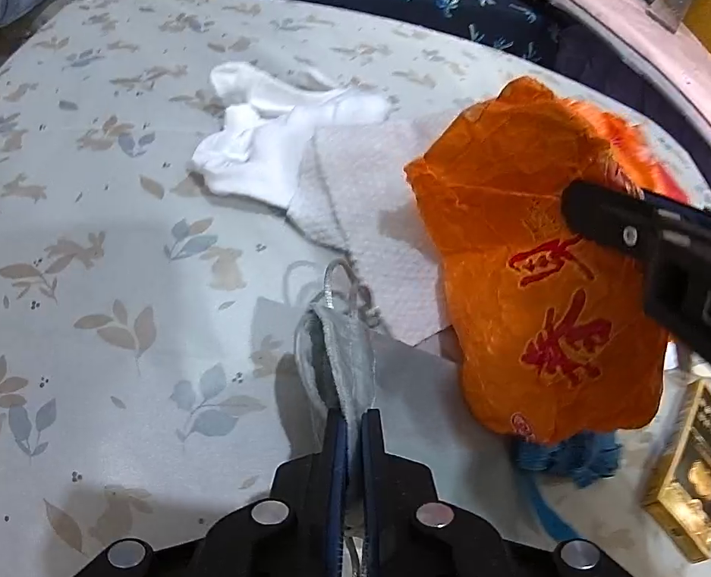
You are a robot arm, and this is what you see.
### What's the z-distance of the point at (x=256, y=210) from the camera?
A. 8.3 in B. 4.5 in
A

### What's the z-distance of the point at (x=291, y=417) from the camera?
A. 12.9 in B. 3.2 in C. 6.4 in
C

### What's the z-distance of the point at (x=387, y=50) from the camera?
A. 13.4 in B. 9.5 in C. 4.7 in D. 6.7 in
A

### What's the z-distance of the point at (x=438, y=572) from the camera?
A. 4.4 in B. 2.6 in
B

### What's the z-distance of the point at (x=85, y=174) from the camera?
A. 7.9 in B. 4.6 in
A

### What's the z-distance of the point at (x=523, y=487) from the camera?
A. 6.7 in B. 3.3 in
A

